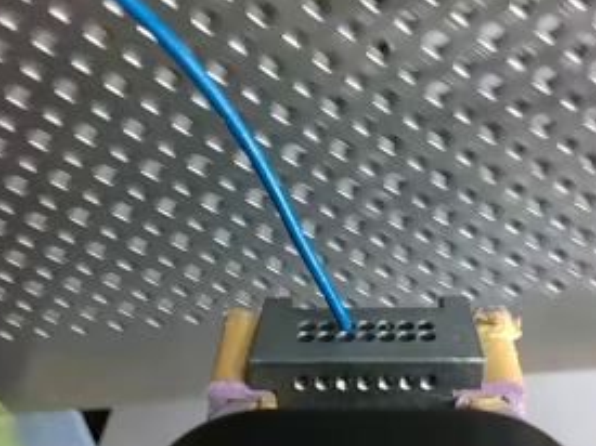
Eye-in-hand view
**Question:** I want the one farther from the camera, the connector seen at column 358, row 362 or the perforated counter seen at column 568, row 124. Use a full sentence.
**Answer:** Of the connector seen at column 358, row 362 and the perforated counter seen at column 568, row 124, the more remote from the camera is the perforated counter.

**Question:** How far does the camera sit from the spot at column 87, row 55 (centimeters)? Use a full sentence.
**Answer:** Relative to the camera, the spot at column 87, row 55 sits at a depth of 25.2 cm.

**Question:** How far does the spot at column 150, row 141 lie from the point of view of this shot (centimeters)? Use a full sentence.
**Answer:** From where the picture was taken, the spot at column 150, row 141 is about 27.2 cm away.

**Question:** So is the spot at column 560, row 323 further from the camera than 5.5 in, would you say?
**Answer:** yes

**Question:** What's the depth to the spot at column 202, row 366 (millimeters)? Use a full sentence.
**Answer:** The spot at column 202, row 366 sits 360 mm from the camera.

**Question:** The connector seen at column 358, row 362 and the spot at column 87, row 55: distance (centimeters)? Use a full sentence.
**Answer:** Taking depth into account, the connector seen at column 358, row 362 and the spot at column 87, row 55 are 19.0 cm apart.

